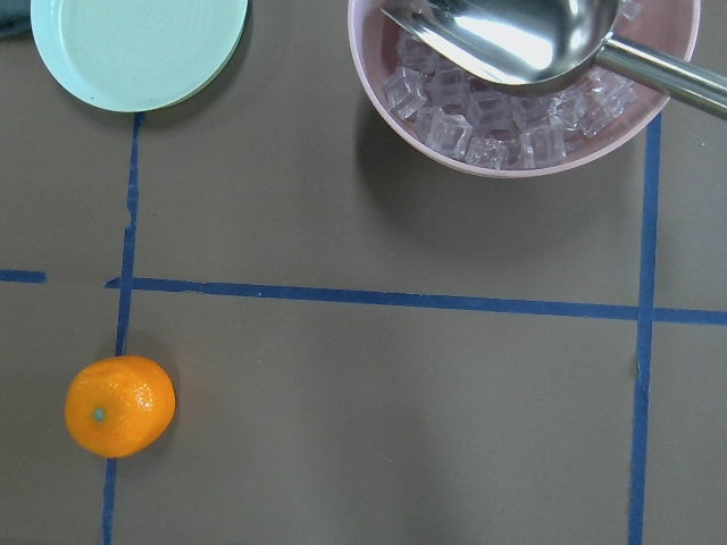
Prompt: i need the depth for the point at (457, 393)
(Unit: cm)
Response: 39.6 centimeters.

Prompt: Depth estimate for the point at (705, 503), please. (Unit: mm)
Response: 372 millimeters.

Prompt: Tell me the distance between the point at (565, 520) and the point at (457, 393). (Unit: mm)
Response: 119 millimeters.

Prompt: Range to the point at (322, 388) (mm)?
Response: 408 millimeters.

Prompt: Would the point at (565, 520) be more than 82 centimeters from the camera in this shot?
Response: No.

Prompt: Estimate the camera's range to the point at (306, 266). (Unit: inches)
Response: 16.3 inches.

